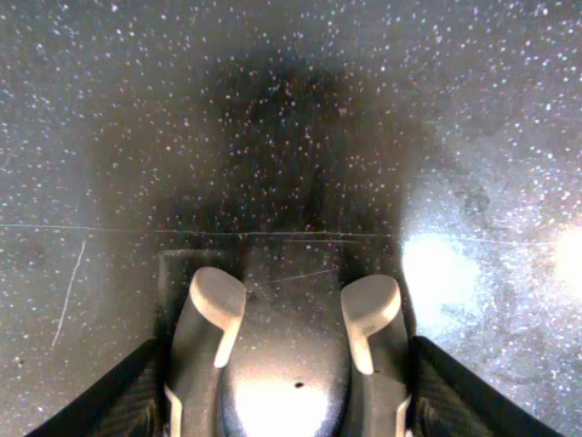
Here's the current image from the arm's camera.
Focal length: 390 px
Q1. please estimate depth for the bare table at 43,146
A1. From the lens, the bare table at 43,146 is about 3.1 inches away.

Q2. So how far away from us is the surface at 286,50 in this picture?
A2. The range from the camera to the surface at 286,50 is 3.1 inches.

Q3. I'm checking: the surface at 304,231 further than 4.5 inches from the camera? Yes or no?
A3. No

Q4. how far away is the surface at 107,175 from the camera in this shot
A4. Looking through the camera, the surface at 107,175 is about 3.2 inches away.

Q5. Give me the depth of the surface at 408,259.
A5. From the viewpoint of this photo, the surface at 408,259 is 3.6 inches away.

